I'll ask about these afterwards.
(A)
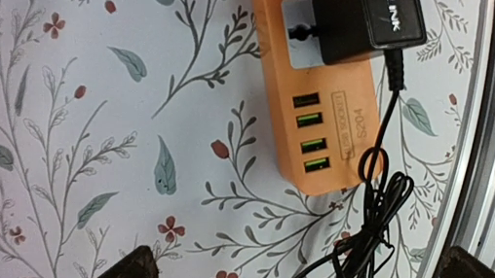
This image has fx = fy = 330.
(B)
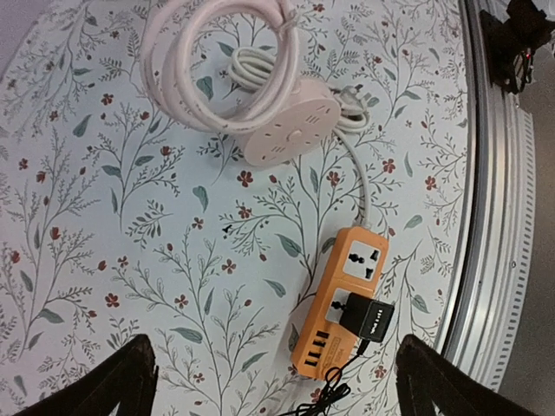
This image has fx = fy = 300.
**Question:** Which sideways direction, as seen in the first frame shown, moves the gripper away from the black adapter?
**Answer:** Left.

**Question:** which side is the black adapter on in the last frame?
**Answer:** Right.

